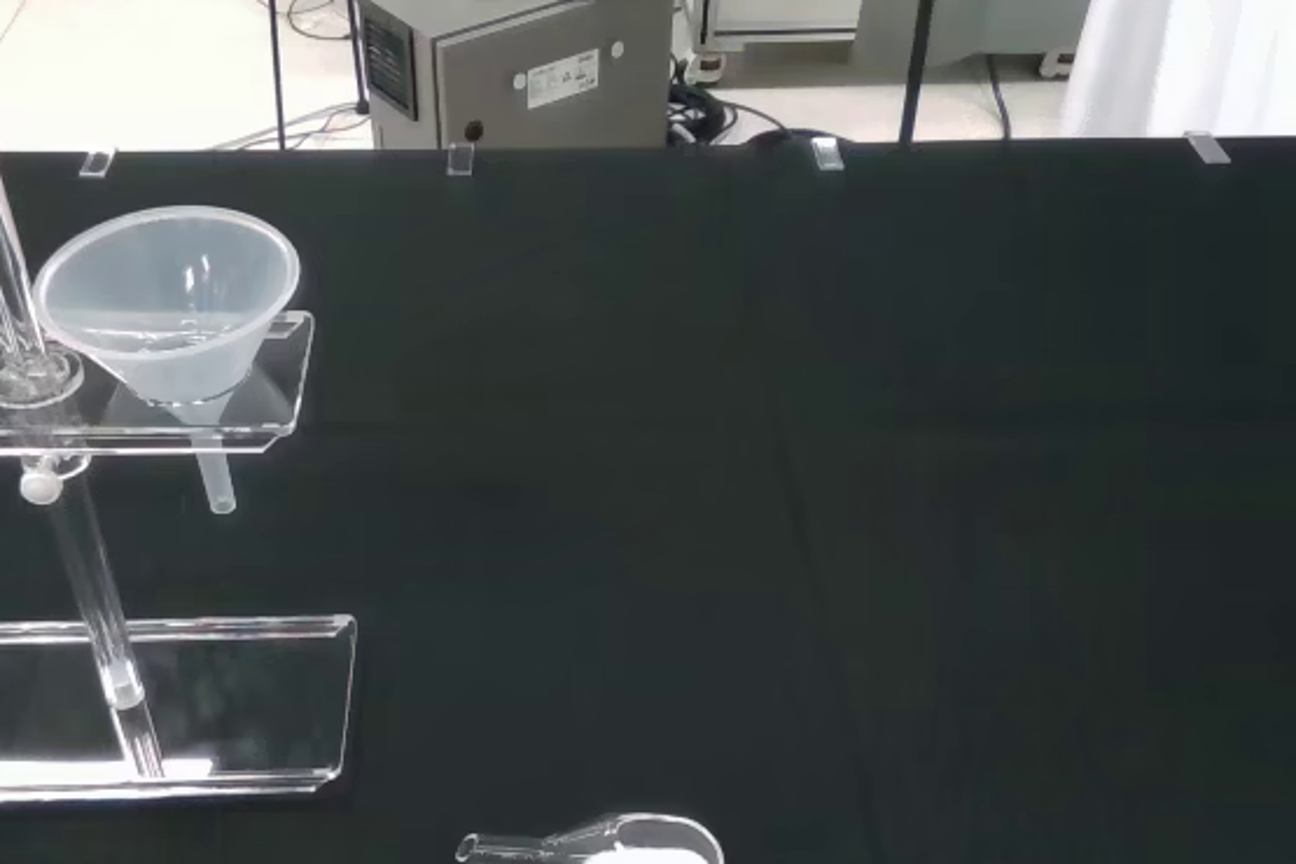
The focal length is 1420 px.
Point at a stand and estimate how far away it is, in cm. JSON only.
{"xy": [85, 713], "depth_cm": 63.9}
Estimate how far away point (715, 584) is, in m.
0.701
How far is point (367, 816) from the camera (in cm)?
59.7
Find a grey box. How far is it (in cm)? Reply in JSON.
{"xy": [505, 57], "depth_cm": 169.8}
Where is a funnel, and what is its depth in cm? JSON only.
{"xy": [166, 302], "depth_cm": 52.4}
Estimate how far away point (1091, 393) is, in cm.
82.1
